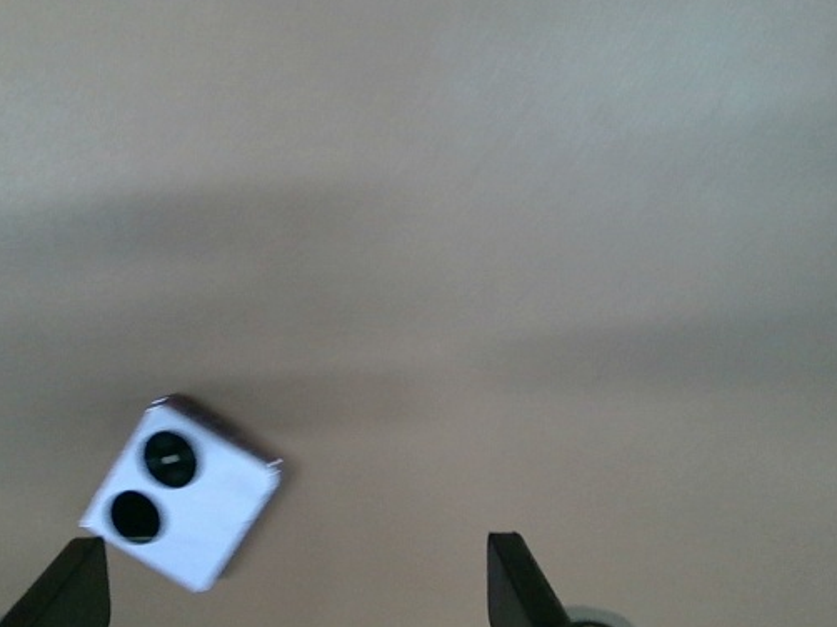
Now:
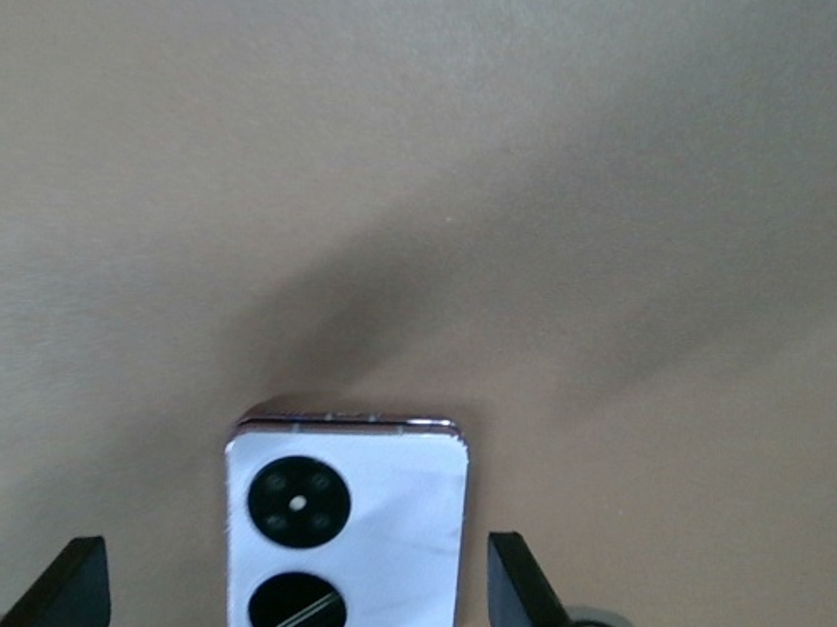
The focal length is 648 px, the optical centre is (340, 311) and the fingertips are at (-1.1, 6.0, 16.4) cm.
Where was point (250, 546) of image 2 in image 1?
[130, 467]
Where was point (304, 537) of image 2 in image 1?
[163, 479]
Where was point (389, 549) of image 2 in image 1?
[204, 510]
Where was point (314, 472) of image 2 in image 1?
[187, 448]
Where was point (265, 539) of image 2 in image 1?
[141, 469]
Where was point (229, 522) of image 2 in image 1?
[127, 448]
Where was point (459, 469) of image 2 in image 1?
[260, 491]
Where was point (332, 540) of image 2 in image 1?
[176, 488]
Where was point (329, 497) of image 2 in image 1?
[186, 466]
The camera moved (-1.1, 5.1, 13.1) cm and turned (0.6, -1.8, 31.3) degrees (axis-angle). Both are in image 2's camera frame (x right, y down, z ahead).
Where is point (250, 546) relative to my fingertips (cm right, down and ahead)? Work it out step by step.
In image 1: (130, 467)
Lens distortion: small, but the parallax is too slight for a reliable depth
Estimated depth ≈ 19.5 cm
Right of the camera = (x - centre x) × depth / focal length = (250 - 340) × 19.5 / 648 = -2.7 cm
Down from the camera = (y - centre y) × depth / focal length = (546 - 311) × 19.5 / 648 = 7.1 cm
From the fingertips = (right, down, depth) - fingertips = (-2.7, 7.1, 19.5) - (-1.1, 6.0, 16.4) = (-1.6, 1.1, 3.1) cm
Between the fingers? no
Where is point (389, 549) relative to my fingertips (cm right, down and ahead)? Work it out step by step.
In image 1: (204, 510)
Lens distortion: small
Corrected for the turn = (204, 510) rotated by (-0.6, 1.8, -31.3) degrees = (348, 553)
Shift in x = 348 - 389 = -41 px
Pixels from centre = 348 - 340 = 8 px
Depth = (focal length × move right - pixels from centre × move ahead) / shift = (648 × (-1.1) - 8 × 13.1) / (-41) = (-712.8 - 104.8) / (-41) = -817.6 / (-41) = 19.9 cm
Right of the camera = (x - centre x) × depth / focal length = (389 - 340) × 19.9 / 648 = 1.5 cm
Down from the camera = (y - centre y) × depth / focal length = (549 - 311) × 19.9 / 648 = 7.3 cm
From the fingertips = (right, down, depth) - fingertips = (1.5, 7.3, 19.9) - (-1.1, 6.0, 16.4) = (2.6, 1.3, 3.5) cm
Between the fingers? no
